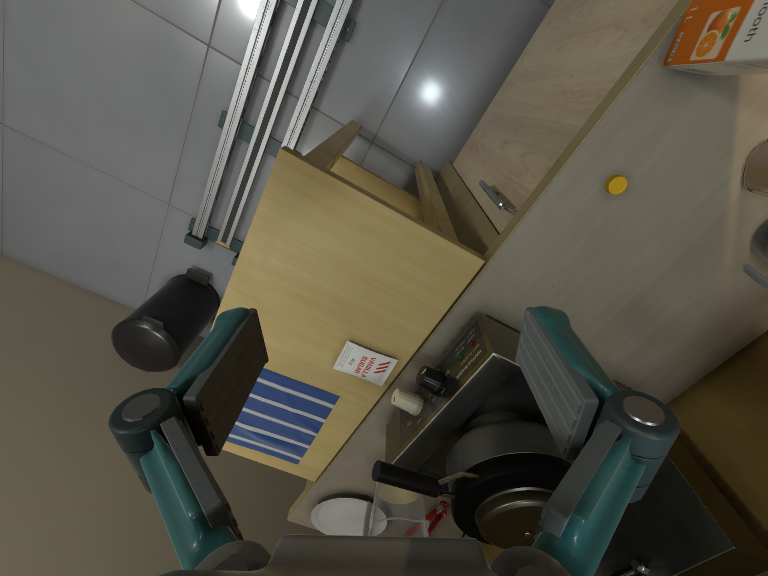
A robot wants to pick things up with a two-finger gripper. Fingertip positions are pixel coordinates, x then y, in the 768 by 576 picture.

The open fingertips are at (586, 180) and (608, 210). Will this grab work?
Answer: No

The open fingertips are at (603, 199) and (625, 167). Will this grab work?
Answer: Yes

